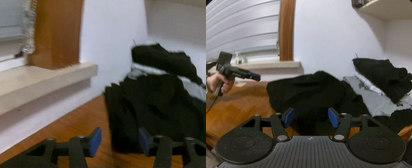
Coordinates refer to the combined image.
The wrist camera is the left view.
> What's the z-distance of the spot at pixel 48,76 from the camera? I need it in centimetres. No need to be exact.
23 cm.
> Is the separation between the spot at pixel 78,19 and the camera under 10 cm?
Nope.
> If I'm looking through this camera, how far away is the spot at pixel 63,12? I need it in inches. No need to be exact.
9 in.
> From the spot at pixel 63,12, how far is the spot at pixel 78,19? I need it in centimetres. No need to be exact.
5 cm.
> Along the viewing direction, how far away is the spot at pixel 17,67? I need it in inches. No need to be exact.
11 in.
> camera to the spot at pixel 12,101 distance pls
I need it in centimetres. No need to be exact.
17 cm.
